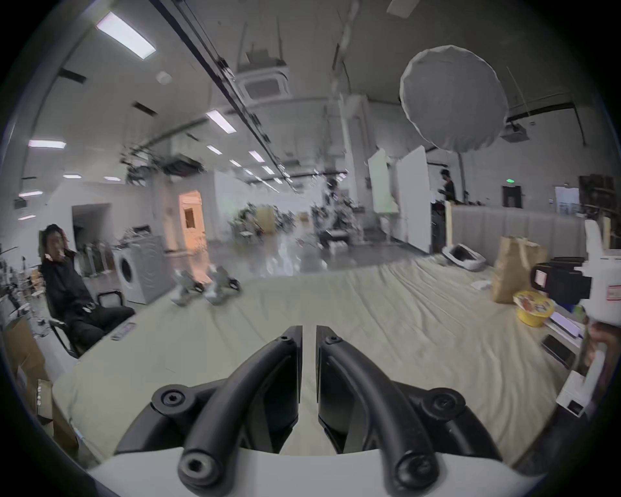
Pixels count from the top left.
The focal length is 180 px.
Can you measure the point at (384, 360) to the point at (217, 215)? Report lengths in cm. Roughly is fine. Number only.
711
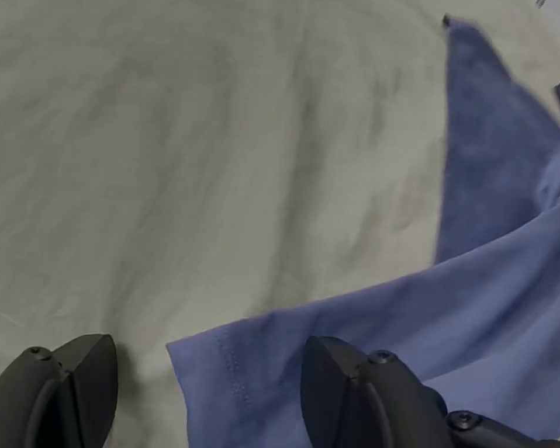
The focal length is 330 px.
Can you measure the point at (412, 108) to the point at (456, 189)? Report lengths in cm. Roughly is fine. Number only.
5
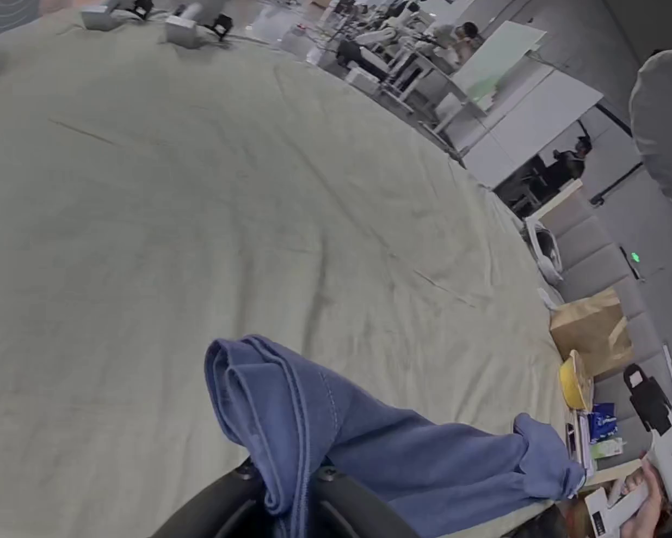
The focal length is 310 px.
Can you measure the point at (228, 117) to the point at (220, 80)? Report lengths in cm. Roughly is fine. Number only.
14
